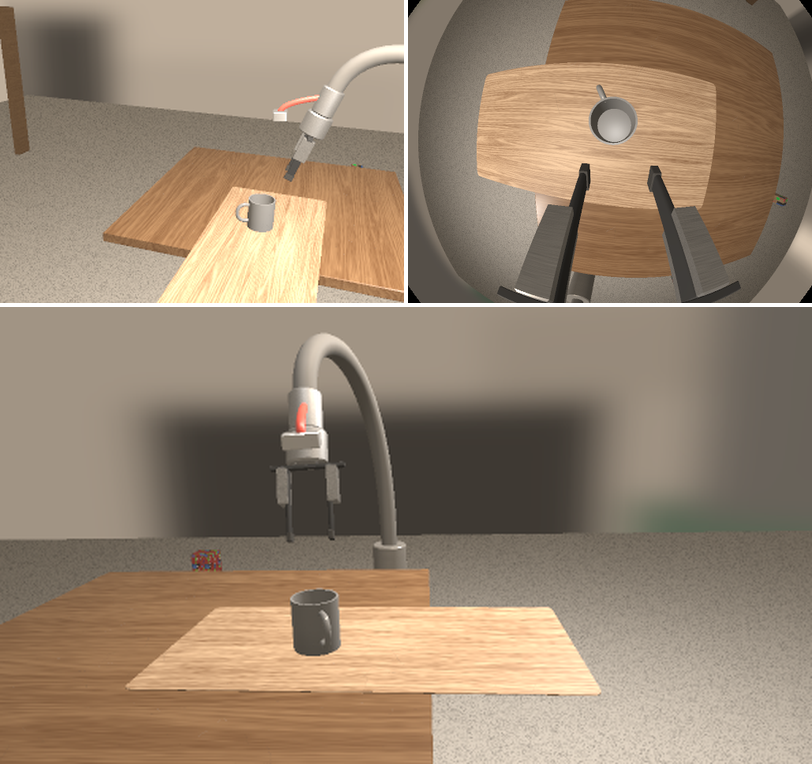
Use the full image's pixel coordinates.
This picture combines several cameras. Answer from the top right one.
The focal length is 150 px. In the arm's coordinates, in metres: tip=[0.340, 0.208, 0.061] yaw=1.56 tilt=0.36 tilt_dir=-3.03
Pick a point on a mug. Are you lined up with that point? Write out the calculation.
Mug: at (612, 119)
Spot straight below the gripper: (618, 156)
Gap right in the image: about -0.015 m
Gap up in the image: about 0.074 m
Image right, in the arm's axes = (cos(yaw), sin(yaw)) = (cos(1.56), sin(1.56)) = (0.011, 1.000)
Image up, in the arm's axes = (-sin(yaw), cos(yaw)) = (-1.000, 0.011)
Move = gap right * image right + gap up * image up = -0.015 * (0.011, 1.000) + 0.074 * (-1.000, 0.011) = (-0.074, -0.014) m
Target = tip + move = (0.340, 0.208) + (-0.074, -0.014) = (0.266, 0.194) m
Length of the move = sqrt((-0.074)^2 + (-0.014)^2) = 0.075 m
Lined up (within 0.02 m)? 0.075 >= 0.02, so no
